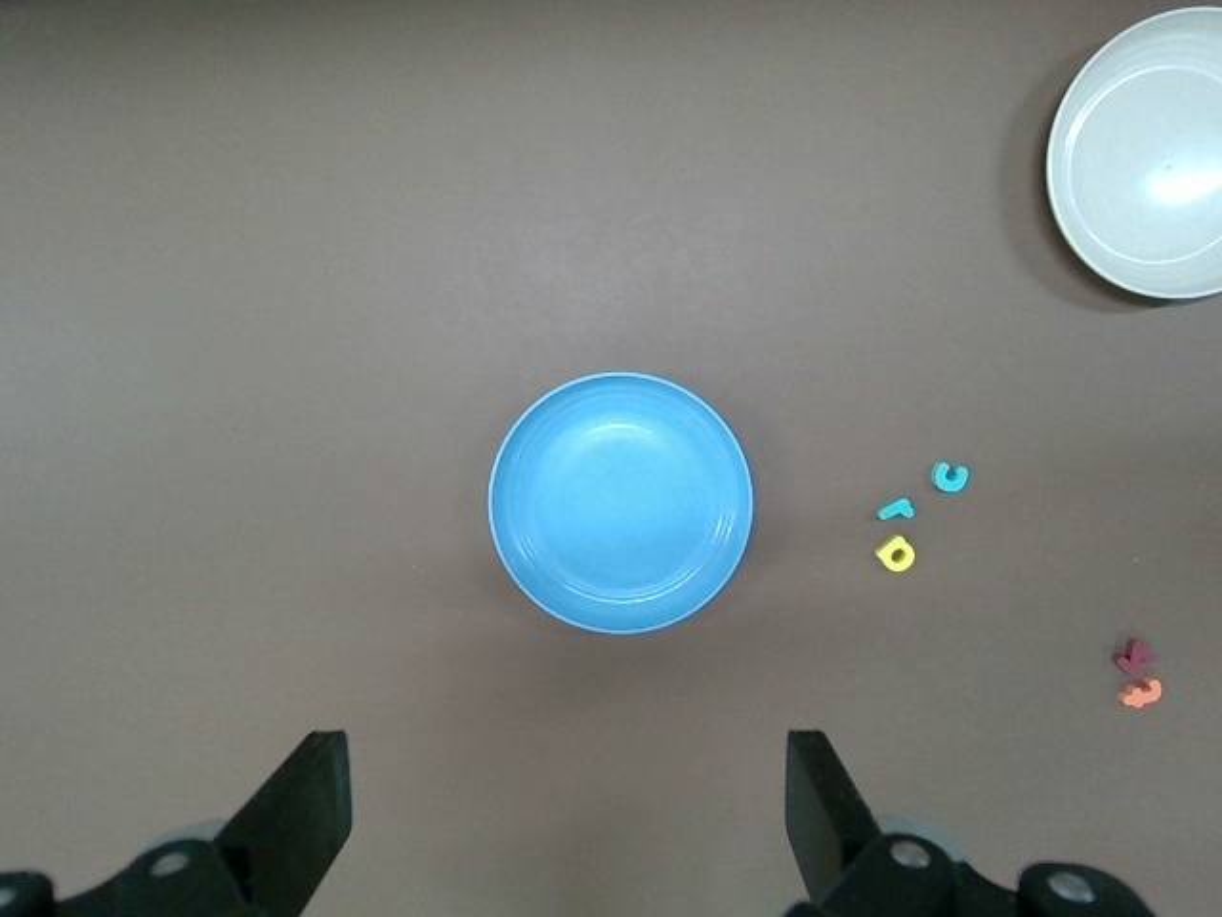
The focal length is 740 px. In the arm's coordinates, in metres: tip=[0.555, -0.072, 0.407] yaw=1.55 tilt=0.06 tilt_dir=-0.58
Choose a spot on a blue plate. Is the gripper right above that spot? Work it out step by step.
Blue plate: pixel (621, 478)
Where the gripper would land: (620, 474)
Offset right in the picture ≈ 0.001 m
Offset up in the picture ≈ -0.003 m
Picture right, in the arm's axes = (cos(yaw), sin(yaw)) = (cos(1.55), sin(1.55)) = (0.021, 1.000)
Picture up, in the arm's axes = (-sin(yaw), cos(yaw)) = (-1.000, 0.021)
Move = offset right × picture right + offset up × picture up = 0.001 × (0.021, 1.000) + (-0.003) × (-1.000, 0.021) = (0.003, 0.001) m
New position = tip + move = (0.555, -0.072) + (0.003, 0.001) = (0.558, -0.071) m
Length of the move = √(0.003² + 0.001²) = 0.003 m
Lined up (within 0.02 m)? 0.003 < 0.02, so yes
